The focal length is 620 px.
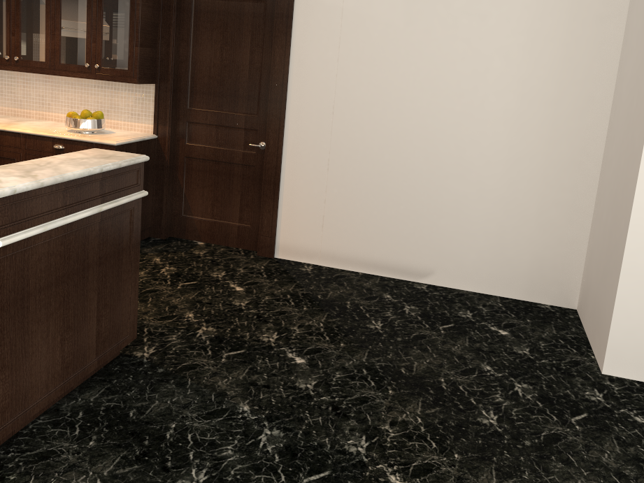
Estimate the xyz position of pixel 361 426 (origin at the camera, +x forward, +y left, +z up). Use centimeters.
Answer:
(296, -18, -85)

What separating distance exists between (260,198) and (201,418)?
255 cm

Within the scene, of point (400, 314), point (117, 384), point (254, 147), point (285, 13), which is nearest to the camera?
point (117, 384)

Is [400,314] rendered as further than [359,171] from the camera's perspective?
No

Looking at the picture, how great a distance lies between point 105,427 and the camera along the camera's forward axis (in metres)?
2.77

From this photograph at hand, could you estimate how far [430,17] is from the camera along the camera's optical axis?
14.4ft

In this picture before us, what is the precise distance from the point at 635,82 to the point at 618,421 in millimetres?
1940

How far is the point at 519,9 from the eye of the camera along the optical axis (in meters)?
4.23

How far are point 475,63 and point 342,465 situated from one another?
9.81 ft

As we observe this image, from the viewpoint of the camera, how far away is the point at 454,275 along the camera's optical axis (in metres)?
4.85

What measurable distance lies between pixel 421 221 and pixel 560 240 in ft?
3.31

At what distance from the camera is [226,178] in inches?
206

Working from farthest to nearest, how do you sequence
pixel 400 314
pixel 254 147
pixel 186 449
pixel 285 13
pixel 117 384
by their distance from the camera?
pixel 254 147, pixel 285 13, pixel 400 314, pixel 117 384, pixel 186 449

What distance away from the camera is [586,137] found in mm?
4350

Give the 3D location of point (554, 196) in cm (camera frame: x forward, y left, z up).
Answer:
(451, -169, 33)

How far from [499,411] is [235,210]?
9.38ft

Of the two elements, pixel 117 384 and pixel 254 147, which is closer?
pixel 117 384

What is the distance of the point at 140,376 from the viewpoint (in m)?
3.20

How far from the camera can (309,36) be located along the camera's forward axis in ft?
15.3

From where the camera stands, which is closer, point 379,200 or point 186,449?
point 186,449

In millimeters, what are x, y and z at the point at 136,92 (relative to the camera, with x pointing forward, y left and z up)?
(5134, 1586, 1265)

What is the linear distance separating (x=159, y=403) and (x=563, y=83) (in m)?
3.36

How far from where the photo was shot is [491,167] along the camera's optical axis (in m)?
4.57
